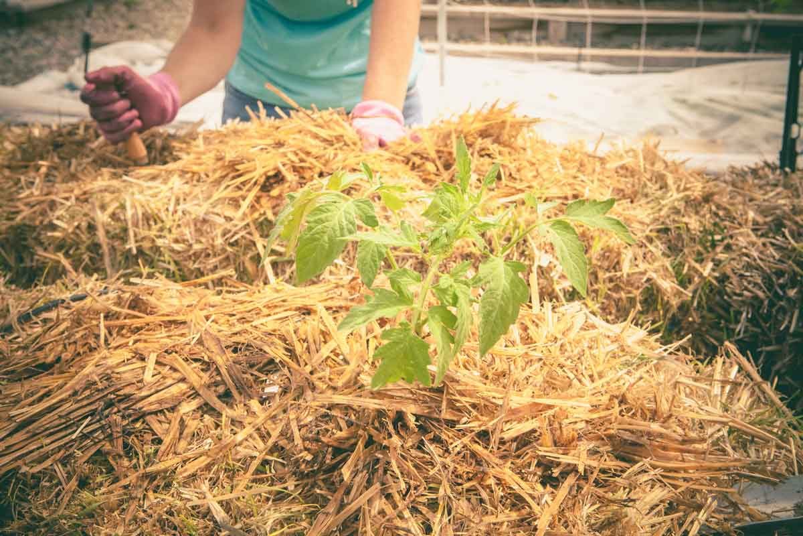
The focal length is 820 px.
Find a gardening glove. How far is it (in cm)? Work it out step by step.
Location: (129, 100)
Edges: (81, 100), (180, 102)
Apparent span = sqrt((180 - 81)^2 + (102 - 100)^2) = 99 px
Real span: about 14.0 cm
Distance = focal length * real span / apparent span = 820 * 14.0 / 99 = 116.0 cm
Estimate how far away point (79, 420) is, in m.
0.723
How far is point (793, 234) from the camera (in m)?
1.082
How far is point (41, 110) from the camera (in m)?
1.643
